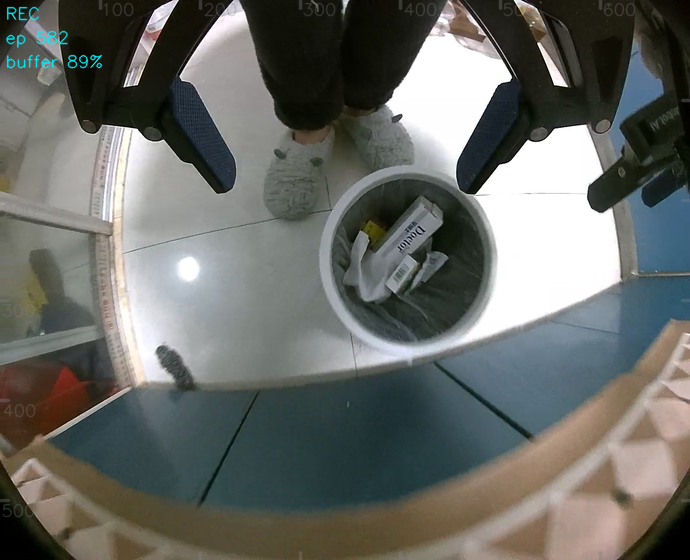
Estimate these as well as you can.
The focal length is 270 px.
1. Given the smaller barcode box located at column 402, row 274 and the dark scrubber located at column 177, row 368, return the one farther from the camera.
dark scrubber
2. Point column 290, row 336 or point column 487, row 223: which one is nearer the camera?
point column 487, row 223
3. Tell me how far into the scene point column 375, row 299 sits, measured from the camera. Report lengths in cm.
42.6
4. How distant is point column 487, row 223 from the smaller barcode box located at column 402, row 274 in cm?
15.5
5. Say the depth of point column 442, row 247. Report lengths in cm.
44.9
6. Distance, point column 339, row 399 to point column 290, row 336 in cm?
20.7
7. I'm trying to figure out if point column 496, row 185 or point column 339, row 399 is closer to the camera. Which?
point column 339, row 399
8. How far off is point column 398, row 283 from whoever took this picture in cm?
42.0
